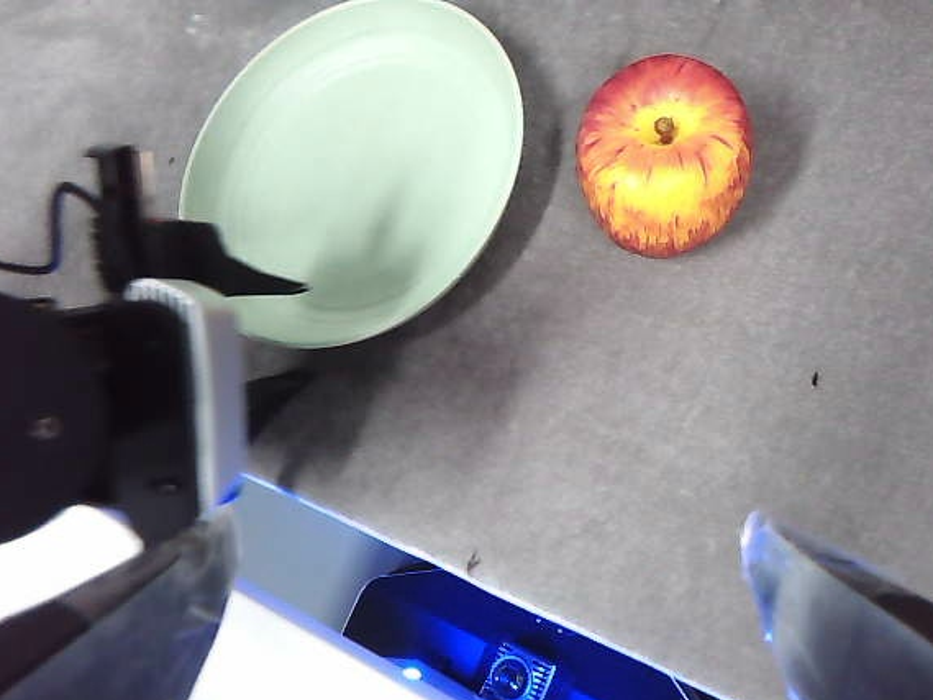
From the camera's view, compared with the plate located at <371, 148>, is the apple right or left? right
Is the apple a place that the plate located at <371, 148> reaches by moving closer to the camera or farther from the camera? closer
